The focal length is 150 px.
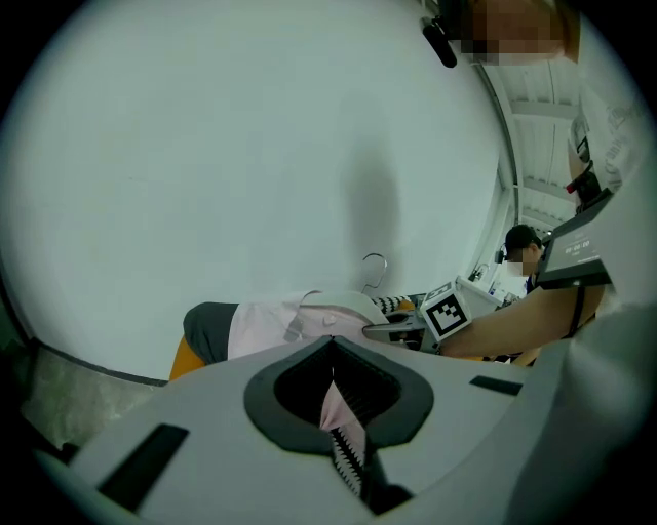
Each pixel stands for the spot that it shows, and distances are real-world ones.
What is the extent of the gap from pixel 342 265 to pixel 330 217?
0.622 feet

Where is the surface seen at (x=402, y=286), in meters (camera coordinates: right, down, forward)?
(0.408, 0.144, 0.828)

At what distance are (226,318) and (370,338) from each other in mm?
422

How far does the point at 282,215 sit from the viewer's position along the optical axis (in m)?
0.434

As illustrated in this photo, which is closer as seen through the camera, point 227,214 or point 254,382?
point 254,382

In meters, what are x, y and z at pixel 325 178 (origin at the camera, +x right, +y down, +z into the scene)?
(-0.016, -0.259, 0.453)

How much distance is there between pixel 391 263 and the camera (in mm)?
721

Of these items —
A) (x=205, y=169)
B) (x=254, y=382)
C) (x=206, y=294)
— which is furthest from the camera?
(x=206, y=294)

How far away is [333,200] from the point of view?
19.30 inches

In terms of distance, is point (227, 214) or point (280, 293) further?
point (280, 293)

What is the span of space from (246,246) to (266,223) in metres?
0.089

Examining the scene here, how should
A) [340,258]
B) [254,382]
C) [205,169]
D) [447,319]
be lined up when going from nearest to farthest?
[254,382] → [447,319] → [205,169] → [340,258]

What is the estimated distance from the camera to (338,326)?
31.1 cm

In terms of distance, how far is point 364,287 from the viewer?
69.2 centimetres

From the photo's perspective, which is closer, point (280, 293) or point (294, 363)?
point (294, 363)

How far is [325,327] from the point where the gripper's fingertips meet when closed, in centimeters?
22.1

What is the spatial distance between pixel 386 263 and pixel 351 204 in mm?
331

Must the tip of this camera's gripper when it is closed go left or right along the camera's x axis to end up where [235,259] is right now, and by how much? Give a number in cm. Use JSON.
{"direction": "left", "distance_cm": 28.6}

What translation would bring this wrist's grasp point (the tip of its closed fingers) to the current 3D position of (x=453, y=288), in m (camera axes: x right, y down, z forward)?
(0.191, -0.009, 0.103)

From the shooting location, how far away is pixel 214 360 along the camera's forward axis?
1.232 ft

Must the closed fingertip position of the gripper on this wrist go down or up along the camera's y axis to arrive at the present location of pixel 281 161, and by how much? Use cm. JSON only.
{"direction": "up", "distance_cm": 33.1}

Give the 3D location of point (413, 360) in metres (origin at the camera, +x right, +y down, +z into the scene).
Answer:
(0.044, 0.054, 0.069)

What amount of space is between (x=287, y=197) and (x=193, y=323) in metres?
0.481

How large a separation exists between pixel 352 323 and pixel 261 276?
1.045ft

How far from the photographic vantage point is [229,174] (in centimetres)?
32.6

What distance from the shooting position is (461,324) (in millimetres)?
200

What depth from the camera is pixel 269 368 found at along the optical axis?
63 mm
